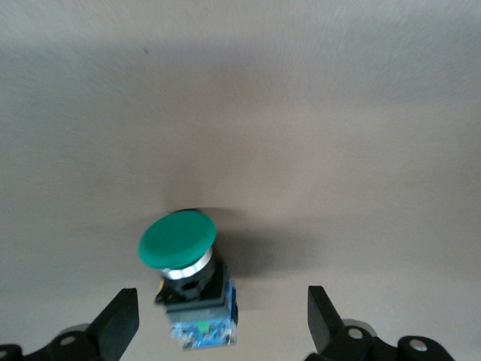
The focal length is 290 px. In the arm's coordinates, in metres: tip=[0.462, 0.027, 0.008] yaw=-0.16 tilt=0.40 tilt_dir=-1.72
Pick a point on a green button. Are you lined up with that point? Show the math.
Green button: pixel (179, 238)
Where the gripper would land: (224, 293)
Offset right in the picture ~ -0.021 m
Offset up in the picture ~ 0.040 m
Picture right, in the arm's axes = (cos(yaw), sin(yaw)) = (cos(-0.16), sin(-0.16)) = (0.987, -0.159)
Picture up, in the arm's axes = (-sin(yaw), cos(yaw)) = (0.159, 0.987)
Move = offset right * picture right + offset up * picture up = -0.021 * (0.987, -0.159) + 0.040 * (0.159, 0.987) = (-0.014, 0.043) m
Target = tip + move = (0.462, 0.027) + (-0.014, 0.043) = (0.448, 0.070) m
Length of the move = sqrt((-0.014)**2 + 0.043**2) = 0.045 m
Lined up (within 0.02 m)? 0.045 >= 0.02, so no
